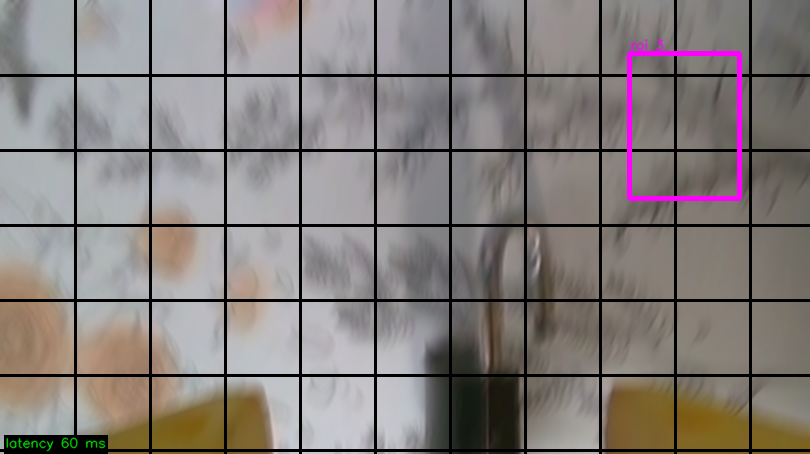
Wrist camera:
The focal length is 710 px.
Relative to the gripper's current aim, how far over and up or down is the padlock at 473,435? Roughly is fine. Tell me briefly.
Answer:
1 cm to the right and 4 cm down.
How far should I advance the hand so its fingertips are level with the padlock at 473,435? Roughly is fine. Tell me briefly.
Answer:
3 cm.
